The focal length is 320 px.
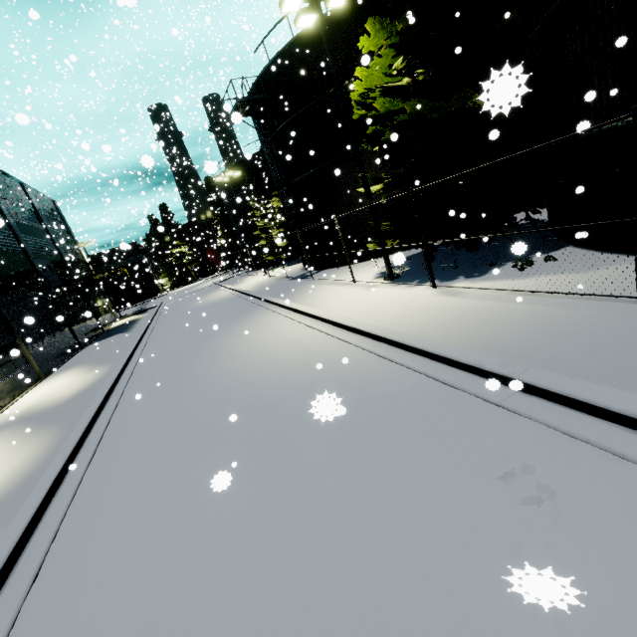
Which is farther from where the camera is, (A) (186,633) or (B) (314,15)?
(B) (314,15)

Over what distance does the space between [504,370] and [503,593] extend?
2925mm

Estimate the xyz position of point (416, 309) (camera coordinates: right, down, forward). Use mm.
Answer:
(2778, -268, 9023)

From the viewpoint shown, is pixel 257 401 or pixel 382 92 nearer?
pixel 257 401

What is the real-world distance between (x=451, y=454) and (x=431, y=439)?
14.6 inches

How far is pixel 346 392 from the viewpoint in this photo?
6.23 m

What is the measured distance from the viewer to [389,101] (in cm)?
1009

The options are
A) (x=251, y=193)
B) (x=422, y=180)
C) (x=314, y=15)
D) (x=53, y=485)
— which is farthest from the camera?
(x=251, y=193)

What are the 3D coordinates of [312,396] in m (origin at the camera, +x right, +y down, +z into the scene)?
(-0.13, 1.61, 6.55)

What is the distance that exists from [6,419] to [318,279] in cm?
1514

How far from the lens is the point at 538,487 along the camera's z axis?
3.28 meters

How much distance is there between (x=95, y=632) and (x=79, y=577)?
1.06 meters

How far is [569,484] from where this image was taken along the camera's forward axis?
320cm

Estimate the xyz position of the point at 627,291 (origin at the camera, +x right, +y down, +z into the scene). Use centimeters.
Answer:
(594, -53, 612)

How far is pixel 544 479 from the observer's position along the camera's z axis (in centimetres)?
333

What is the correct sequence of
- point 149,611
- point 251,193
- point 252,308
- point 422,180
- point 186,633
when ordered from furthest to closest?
point 251,193 > point 252,308 > point 422,180 > point 149,611 > point 186,633

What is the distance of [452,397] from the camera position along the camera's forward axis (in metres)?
5.04

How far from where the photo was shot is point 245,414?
22.2 feet

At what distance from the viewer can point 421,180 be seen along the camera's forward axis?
10.1 metres

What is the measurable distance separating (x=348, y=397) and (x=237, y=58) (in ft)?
28.8

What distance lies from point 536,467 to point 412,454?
1.37m

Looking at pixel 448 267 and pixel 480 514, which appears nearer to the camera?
pixel 480 514

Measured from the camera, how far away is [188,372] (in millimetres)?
10812
